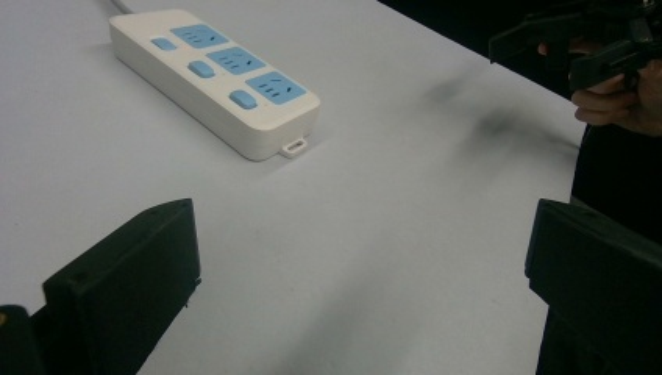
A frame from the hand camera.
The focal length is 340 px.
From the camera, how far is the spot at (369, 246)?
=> around 21.1 centimeters
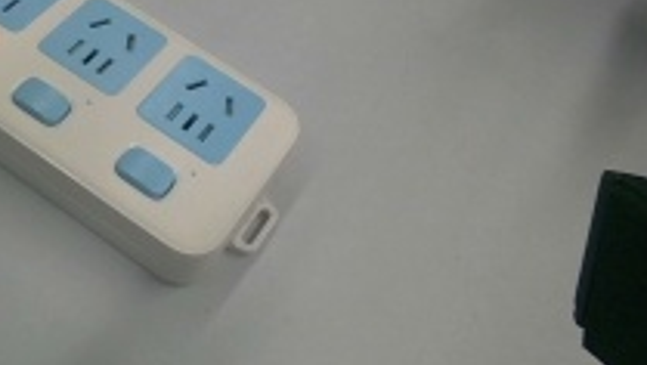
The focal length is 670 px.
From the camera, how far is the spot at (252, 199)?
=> around 21.4 centimeters
